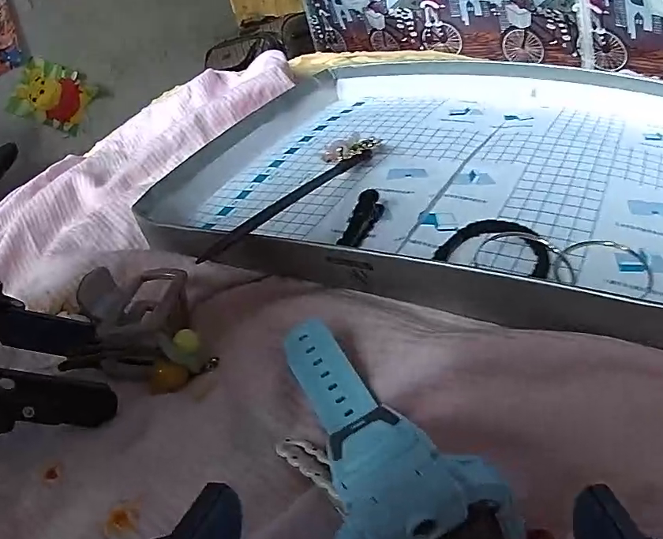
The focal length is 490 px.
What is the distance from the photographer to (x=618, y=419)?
130mm

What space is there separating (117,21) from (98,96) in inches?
14.63

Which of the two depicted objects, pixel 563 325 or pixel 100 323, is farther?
pixel 100 323

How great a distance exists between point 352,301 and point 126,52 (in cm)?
229.1

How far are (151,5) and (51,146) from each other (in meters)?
0.809

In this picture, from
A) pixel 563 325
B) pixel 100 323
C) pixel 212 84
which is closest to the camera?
pixel 563 325

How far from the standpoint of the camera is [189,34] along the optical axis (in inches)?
86.80

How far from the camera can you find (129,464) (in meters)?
0.146

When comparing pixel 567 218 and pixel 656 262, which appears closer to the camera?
pixel 656 262

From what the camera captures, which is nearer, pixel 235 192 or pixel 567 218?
pixel 567 218

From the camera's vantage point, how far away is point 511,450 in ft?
0.442

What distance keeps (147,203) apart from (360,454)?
0.266 metres

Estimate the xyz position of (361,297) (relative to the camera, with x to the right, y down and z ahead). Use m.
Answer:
(0.013, 0.012, 0.206)

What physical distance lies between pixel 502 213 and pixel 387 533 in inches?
7.56

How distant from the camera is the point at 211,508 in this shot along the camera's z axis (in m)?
0.091

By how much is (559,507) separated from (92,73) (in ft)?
7.670

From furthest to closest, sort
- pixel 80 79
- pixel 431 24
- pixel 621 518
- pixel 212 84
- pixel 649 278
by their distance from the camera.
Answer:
pixel 80 79 → pixel 431 24 → pixel 212 84 → pixel 649 278 → pixel 621 518

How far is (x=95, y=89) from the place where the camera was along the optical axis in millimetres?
1920

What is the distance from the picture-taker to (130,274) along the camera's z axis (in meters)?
0.271

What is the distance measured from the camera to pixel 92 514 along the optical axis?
0.129 meters

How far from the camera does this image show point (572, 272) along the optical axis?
7.60 inches

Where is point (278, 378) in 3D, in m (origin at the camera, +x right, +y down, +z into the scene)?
(-0.021, 0.041, 0.183)

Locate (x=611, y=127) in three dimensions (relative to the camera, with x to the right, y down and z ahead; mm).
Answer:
(189, -109, 292)
